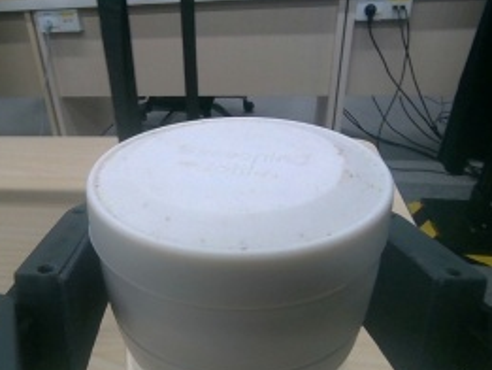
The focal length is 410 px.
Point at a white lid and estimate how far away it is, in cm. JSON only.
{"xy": [244, 185], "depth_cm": 6.7}
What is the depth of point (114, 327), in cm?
27.5
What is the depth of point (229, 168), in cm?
7.2
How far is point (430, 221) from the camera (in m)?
1.355
